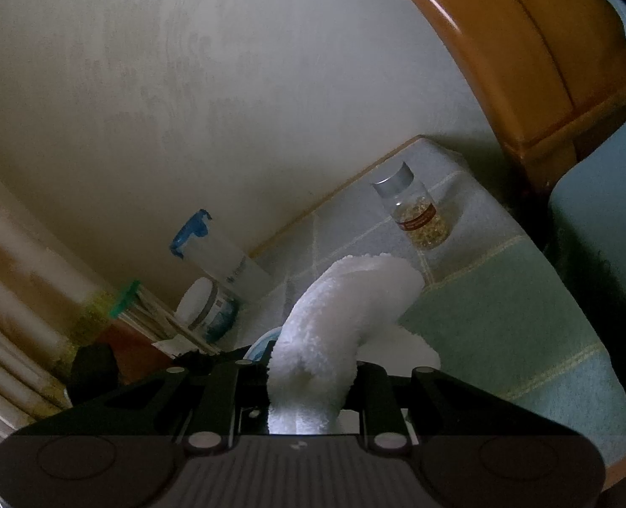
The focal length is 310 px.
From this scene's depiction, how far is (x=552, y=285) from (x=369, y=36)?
457mm

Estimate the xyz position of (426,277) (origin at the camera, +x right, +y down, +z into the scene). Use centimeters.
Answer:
(11.0, 2.1, 29.1)

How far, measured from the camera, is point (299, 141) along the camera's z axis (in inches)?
21.29

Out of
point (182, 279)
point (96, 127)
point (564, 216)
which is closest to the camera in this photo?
point (564, 216)

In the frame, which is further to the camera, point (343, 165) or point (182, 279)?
point (182, 279)

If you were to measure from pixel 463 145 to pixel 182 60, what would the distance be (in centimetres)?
52.7

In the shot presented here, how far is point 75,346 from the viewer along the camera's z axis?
0.456 m

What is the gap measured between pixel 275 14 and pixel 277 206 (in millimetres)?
366

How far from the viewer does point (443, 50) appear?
426 mm

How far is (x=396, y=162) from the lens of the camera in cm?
28.4

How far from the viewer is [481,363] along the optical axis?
19.3 centimetres

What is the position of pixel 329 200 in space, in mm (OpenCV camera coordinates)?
(30, -101, 584)

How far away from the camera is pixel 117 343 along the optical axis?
0.538 m

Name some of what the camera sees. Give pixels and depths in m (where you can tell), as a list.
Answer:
- blue handle [195,227]: 0.434 m
- silver cap [394,181]: 0.280 m
- wooden headboard [542,71]
- white-lidded jar [208,312]: 0.480 m
- container [263,345]

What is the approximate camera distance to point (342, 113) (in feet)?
1.672

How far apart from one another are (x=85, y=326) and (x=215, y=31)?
23.53 inches

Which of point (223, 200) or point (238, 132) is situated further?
point (223, 200)

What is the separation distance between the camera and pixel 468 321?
0.226 m
